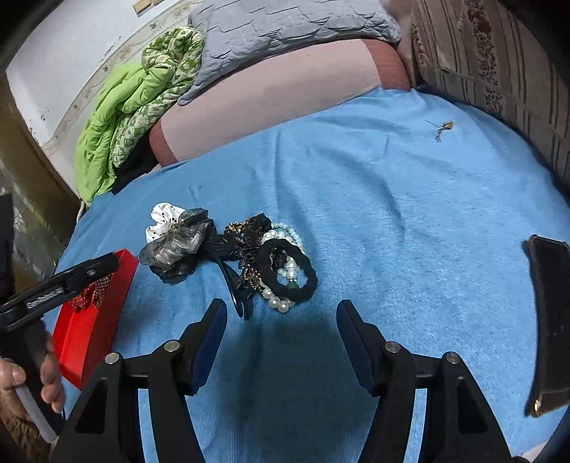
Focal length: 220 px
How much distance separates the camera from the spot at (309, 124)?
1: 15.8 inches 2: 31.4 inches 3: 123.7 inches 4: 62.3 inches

1: 15.8 inches

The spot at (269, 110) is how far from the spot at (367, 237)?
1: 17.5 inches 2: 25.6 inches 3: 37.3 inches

1: 17.5 inches

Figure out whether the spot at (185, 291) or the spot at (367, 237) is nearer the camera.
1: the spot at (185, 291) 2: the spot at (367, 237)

2: the spot at (367, 237)

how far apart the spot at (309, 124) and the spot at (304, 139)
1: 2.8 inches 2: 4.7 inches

1: 2.8 inches

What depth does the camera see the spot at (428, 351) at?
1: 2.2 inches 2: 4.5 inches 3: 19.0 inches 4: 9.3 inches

2: 4.5 inches

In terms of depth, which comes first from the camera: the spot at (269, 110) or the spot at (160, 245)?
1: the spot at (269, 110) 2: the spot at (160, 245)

2: the spot at (160, 245)

